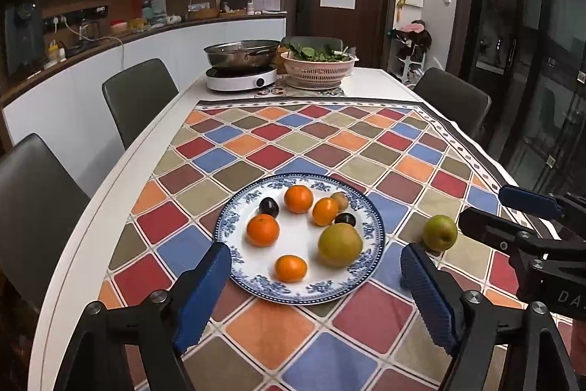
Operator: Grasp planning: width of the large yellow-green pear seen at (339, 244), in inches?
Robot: 2.0
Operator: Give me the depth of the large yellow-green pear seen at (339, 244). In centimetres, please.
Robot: 26.5
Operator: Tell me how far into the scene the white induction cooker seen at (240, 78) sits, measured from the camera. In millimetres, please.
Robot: 714
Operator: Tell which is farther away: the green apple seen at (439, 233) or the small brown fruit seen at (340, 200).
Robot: small brown fruit
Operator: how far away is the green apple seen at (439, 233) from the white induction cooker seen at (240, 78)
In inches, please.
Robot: 27.1
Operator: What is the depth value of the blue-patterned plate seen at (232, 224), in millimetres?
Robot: 319
